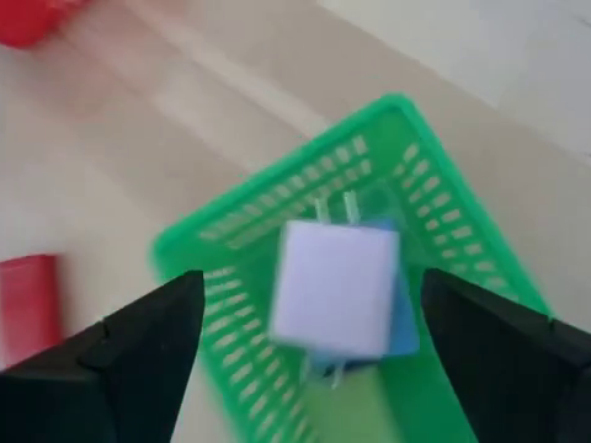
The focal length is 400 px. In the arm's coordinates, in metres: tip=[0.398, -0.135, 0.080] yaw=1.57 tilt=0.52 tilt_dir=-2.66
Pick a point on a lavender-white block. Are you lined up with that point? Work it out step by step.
Lavender-white block: pixel (337, 286)
Where the gripper would land: (333, 280)
Error right in the image ≈ 0.002 m
Error up in the image ≈ -0.002 m
Image right, in the arm's axes = (cos(yaw), sin(yaw)) = (cos(1.57), sin(1.57)) = (0.001, 1.000)
Image up, in the arm's axes = (-sin(yaw), cos(yaw)) = (-1.000, 0.001)
Move = error right · image right + error up · image up = 0.002 · (0.001, 1.000) + (-0.002) · (-1.000, 0.001) = (0.002, 0.002) m
New position = tip + move = (0.398, -0.135) + (0.002, 0.002) = (0.400, -0.133) m
Length of the move = √(0.002² + 0.002²) = 0.003 m
Lined up (within 0.02 m)? 0.003 < 0.02, so yes
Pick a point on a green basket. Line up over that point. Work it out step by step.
Green basket: pixel (259, 247)
Where the gripper would land: (333, 280)
Error right in the image ≈ -0.041 m
Error up in the image ≈ 0.012 m
Image right, in the arm's axes = (cos(yaw), sin(yaw)) = (cos(1.57), sin(1.57)) = (0.001, 1.000)
Image up, in the arm's axes = (-sin(yaw), cos(yaw)) = (-1.000, 0.001)
Move = error right · image right + error up · image up = -0.041 · (0.001, 1.000) + 0.012 · (-1.000, 0.001) = (-0.012, -0.041) m
New position = tip + move = (0.398, -0.135) + (-0.012, -0.041) = (0.386, -0.176) m
Length of the move = √((-0.012)² + (-0.041)²) = 0.043 m
Lined up before the move (within 0.02 m)? 0.043 ≥ 0.02, so no
